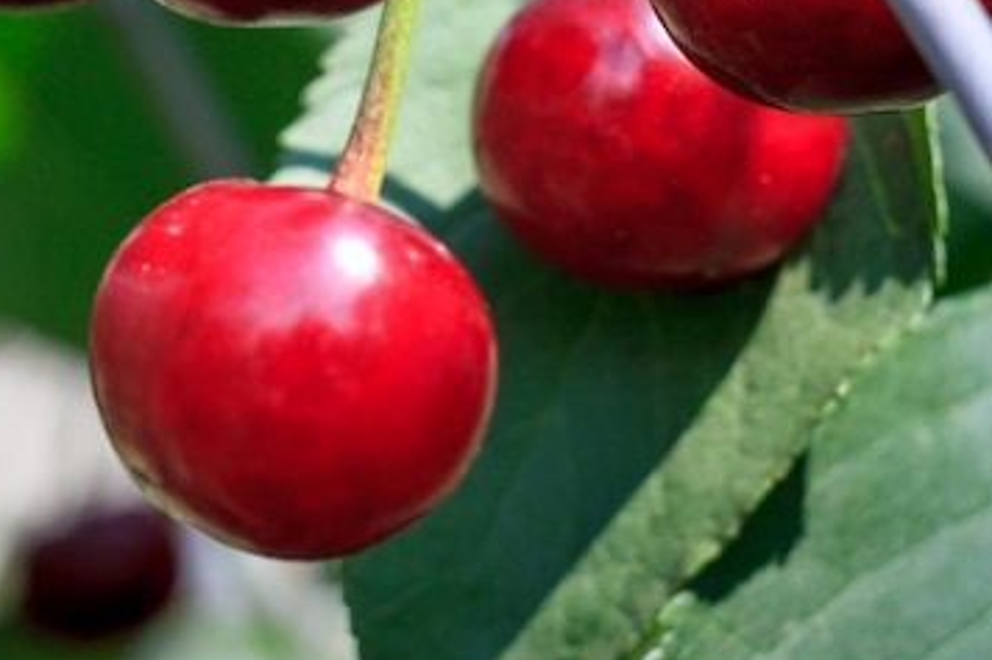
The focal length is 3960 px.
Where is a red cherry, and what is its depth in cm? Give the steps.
Location: (291, 366)
Endpoints: (98, 291), (480, 438)
Apparent size = √((480 − 98)² + (438 − 291)²) = 409 px
Physical size ≈ 2.1 cm
Depth = focal length × physical size ÷ apparent size = 3960 × 2.1 ÷ 409 = 20.3 cm
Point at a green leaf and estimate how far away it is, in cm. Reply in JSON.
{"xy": [597, 363], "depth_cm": 25.5}
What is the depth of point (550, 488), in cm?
25.3
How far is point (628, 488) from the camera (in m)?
0.252
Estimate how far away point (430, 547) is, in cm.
25.4
